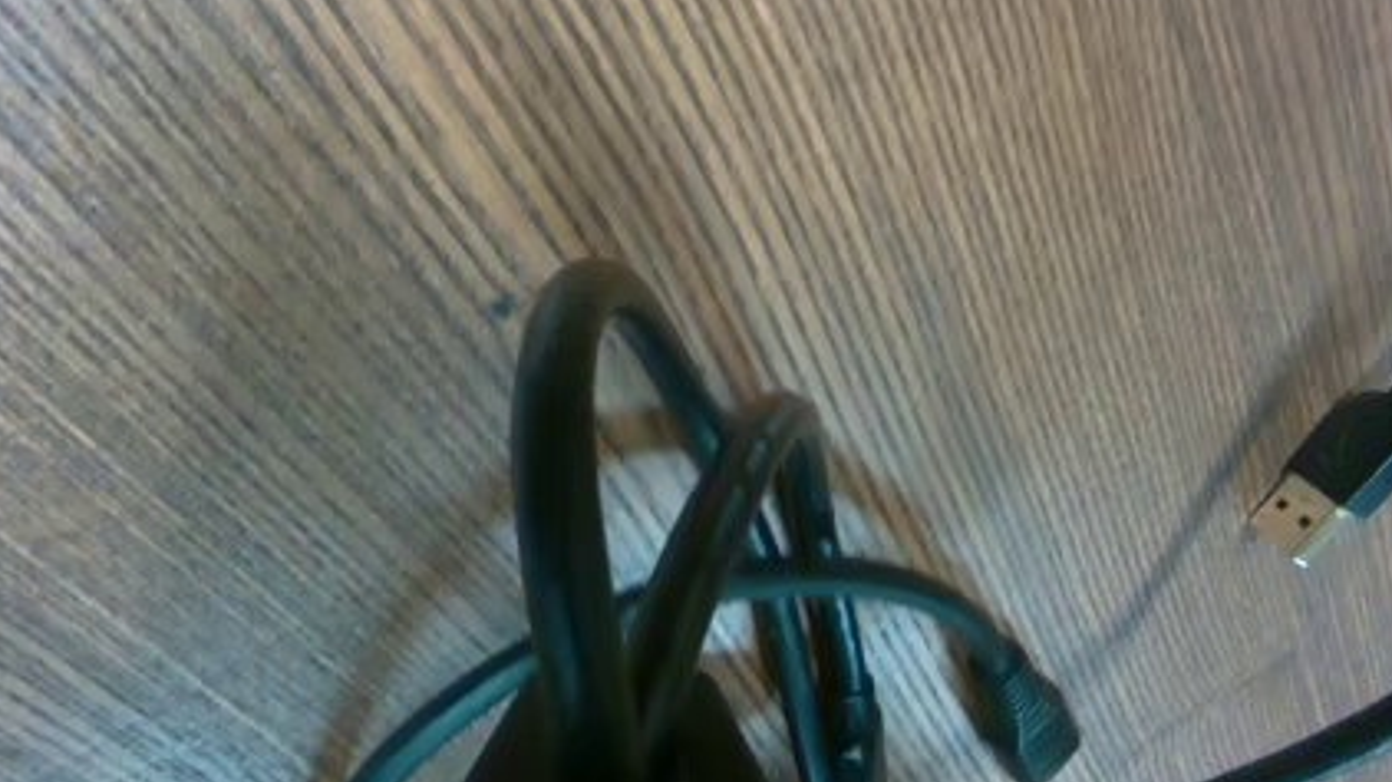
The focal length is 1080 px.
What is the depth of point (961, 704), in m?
0.19
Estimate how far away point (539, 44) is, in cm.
11.9
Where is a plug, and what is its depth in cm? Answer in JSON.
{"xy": [1367, 443], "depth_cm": 19.1}
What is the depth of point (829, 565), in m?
0.16
